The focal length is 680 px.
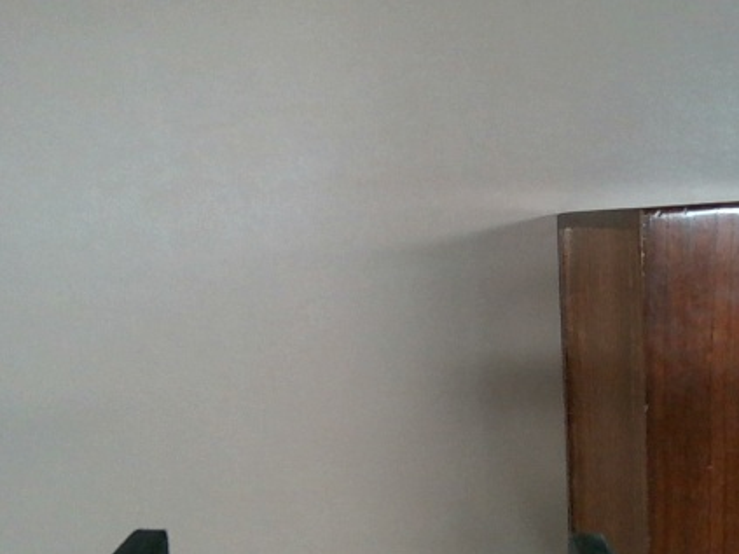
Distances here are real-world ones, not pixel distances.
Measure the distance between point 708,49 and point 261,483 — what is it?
0.541 metres

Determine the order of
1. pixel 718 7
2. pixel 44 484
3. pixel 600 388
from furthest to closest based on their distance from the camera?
pixel 44 484 → pixel 718 7 → pixel 600 388

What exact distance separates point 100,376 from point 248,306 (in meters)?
0.148

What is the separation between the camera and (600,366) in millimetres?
466

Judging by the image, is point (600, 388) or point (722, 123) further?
point (722, 123)

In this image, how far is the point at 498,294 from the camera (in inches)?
23.08

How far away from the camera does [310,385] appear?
0.601m

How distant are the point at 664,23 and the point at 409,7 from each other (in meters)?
0.214

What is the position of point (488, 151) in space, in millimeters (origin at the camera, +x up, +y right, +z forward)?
(107, 102, 578)

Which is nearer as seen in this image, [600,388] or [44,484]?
[600,388]

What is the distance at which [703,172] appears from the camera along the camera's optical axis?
0.569 metres

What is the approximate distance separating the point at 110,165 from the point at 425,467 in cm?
38.0

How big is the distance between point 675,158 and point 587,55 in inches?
4.54

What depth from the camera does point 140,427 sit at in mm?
612

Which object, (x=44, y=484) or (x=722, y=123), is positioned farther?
(x=44, y=484)

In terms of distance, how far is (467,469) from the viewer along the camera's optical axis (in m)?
0.599

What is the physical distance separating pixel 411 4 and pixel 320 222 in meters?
0.197

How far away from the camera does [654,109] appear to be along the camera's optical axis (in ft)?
1.863

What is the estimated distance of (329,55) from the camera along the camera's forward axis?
1.901 ft

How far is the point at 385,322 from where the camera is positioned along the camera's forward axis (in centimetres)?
59.4

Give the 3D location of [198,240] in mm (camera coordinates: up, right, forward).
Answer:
(31, -147, 597)

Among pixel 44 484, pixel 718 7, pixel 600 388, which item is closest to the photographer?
pixel 600 388

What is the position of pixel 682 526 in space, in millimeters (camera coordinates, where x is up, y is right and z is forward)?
(-147, 184, 379)
